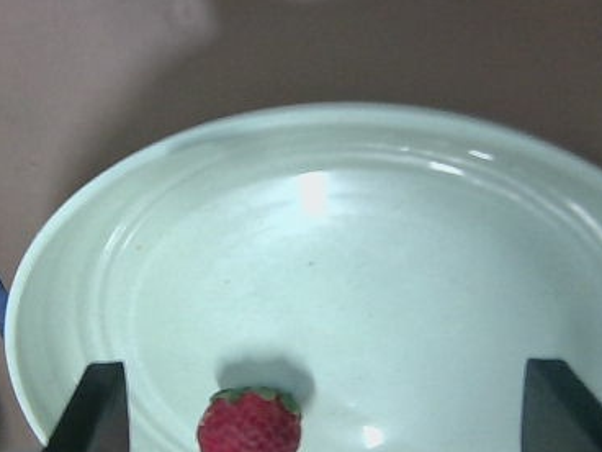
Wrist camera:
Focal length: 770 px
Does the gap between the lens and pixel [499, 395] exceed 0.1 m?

Yes

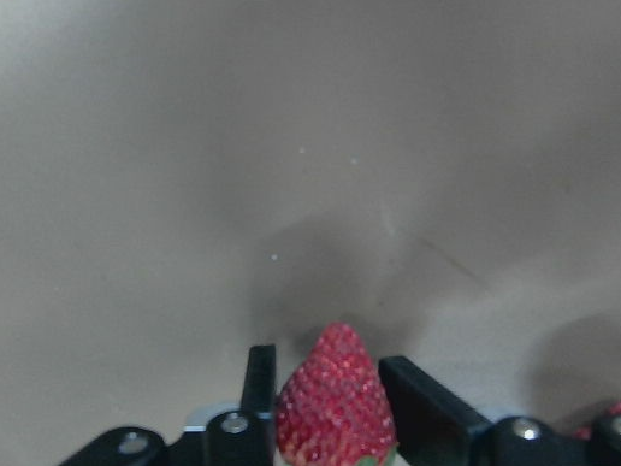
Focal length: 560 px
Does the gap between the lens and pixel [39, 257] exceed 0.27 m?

No

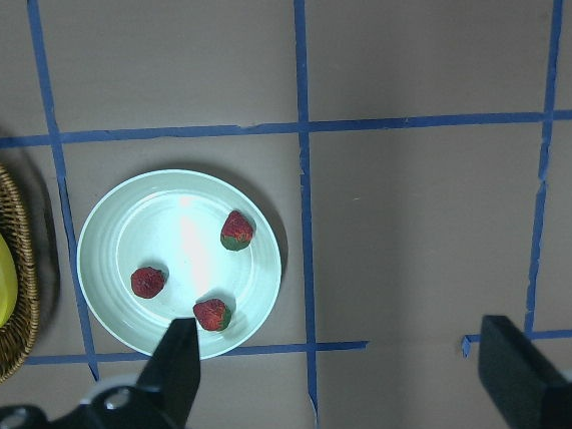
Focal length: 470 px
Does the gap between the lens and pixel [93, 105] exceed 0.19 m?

Yes

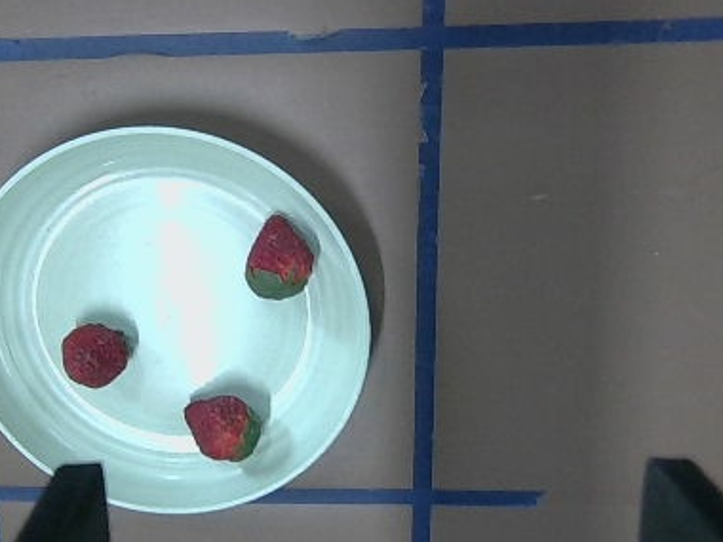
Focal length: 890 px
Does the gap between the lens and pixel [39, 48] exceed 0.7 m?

No

